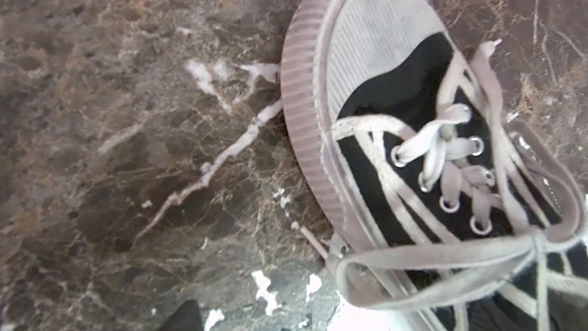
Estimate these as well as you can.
1. How far is the small knot @ (537, 241) from my fingertips?
0.085 meters
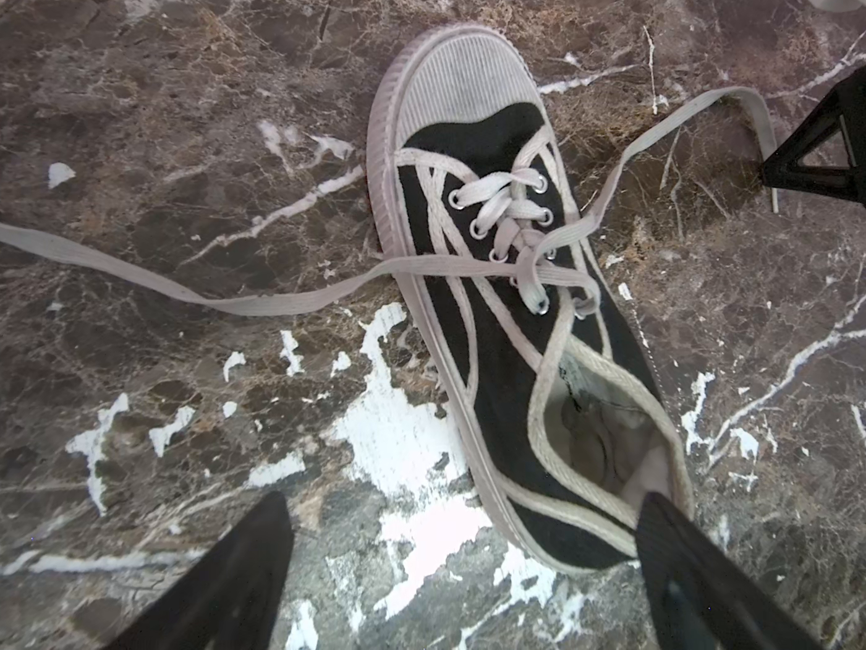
2. How far is the shoe @ (462, 268) from my fingertips?
0.093 meters
